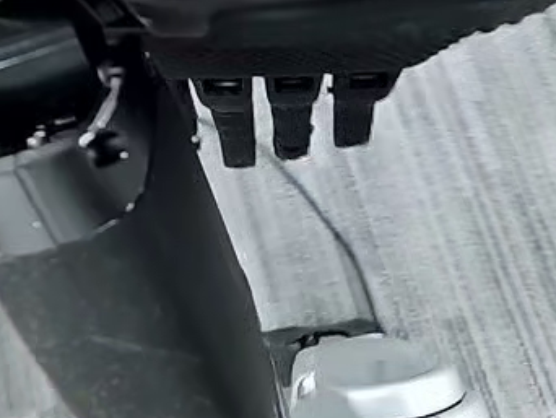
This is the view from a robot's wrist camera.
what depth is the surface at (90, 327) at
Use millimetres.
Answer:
63 millimetres
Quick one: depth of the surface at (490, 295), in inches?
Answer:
22.5 inches
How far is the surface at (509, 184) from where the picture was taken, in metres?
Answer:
0.588 metres
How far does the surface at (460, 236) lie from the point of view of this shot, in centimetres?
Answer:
58.6 centimetres
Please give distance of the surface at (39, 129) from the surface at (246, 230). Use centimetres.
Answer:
55.8 centimetres
